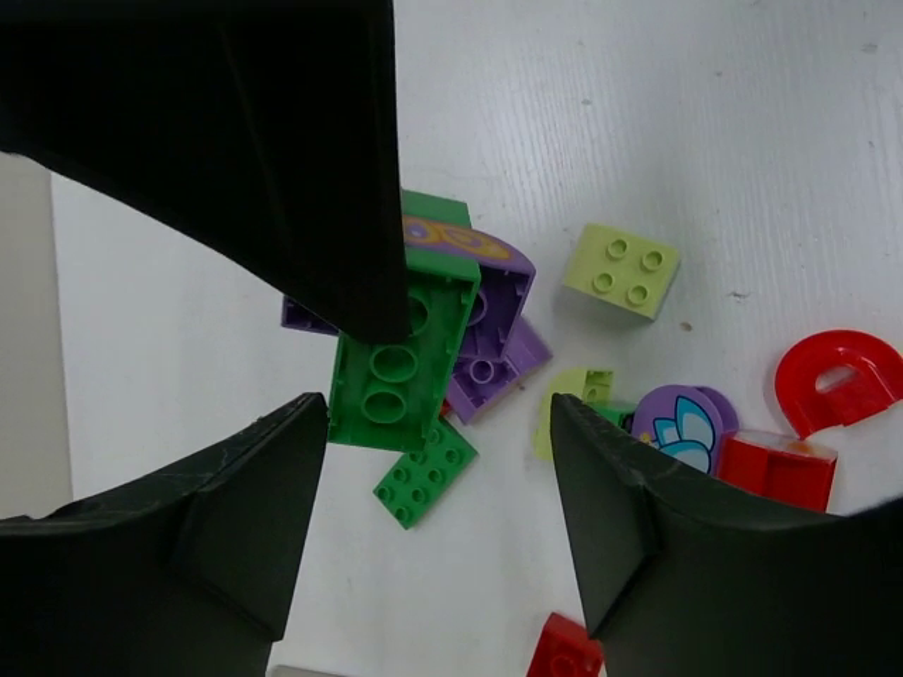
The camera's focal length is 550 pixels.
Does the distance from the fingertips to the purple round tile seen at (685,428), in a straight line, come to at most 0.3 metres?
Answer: Yes
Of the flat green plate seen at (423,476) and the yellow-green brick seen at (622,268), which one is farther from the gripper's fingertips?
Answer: flat green plate
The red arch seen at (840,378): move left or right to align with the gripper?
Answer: left
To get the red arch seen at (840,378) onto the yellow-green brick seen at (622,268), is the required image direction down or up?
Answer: up
